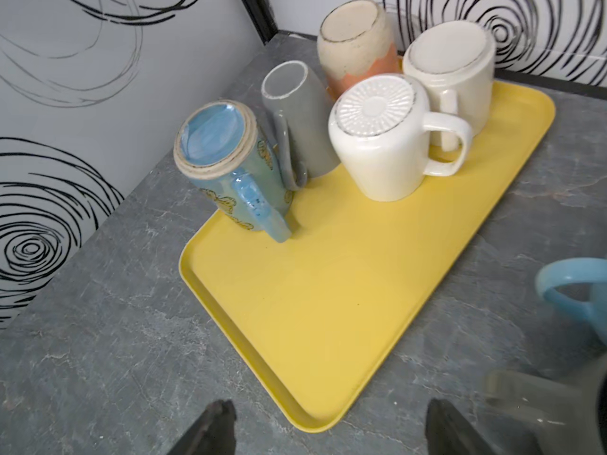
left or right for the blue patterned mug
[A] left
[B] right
[A] left
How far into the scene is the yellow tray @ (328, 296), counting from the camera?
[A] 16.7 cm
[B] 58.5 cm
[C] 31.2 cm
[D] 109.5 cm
[C] 31.2 cm
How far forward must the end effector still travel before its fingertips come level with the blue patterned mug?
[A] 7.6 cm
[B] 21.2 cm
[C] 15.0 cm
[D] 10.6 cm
[B] 21.2 cm
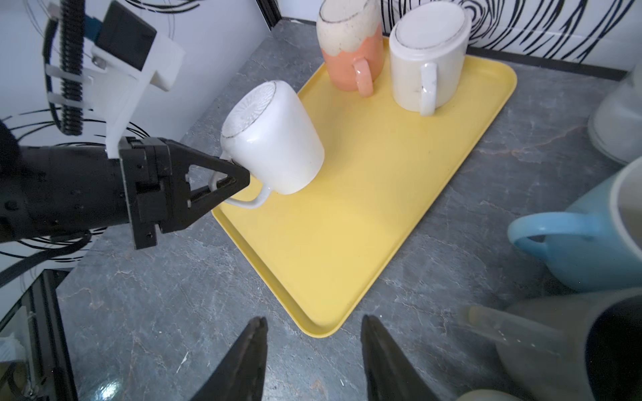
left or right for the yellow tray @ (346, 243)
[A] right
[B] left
[A] right
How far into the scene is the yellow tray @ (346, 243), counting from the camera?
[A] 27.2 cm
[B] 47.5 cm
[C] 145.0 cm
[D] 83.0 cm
[A] 27.2 cm
